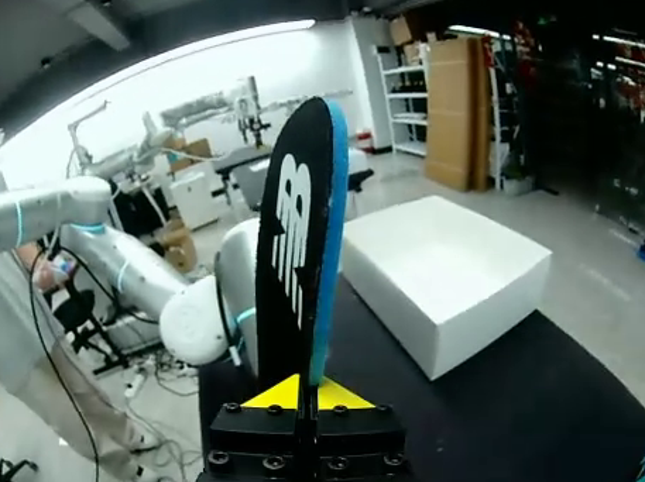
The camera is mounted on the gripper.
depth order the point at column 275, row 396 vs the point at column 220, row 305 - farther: the point at column 220, row 305
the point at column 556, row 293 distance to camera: 1460 mm
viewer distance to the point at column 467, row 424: 349 mm
